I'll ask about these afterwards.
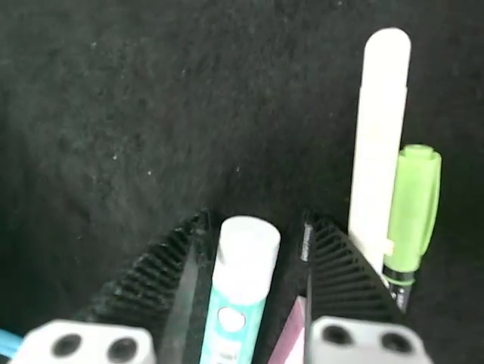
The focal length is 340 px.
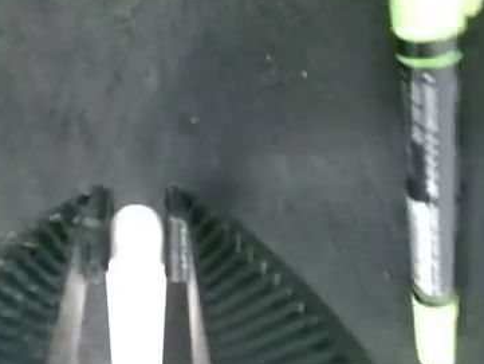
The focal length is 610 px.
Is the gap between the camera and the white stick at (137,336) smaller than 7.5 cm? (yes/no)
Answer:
No
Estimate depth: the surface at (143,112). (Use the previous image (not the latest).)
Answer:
11.0 cm
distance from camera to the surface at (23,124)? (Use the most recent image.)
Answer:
13.2 cm
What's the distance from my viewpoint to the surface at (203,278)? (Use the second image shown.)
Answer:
10.5 cm
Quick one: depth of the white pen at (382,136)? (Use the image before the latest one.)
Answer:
10.1 cm
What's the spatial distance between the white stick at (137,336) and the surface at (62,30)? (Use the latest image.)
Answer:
6.7 cm
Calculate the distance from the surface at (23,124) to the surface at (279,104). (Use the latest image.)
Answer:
5.7 cm
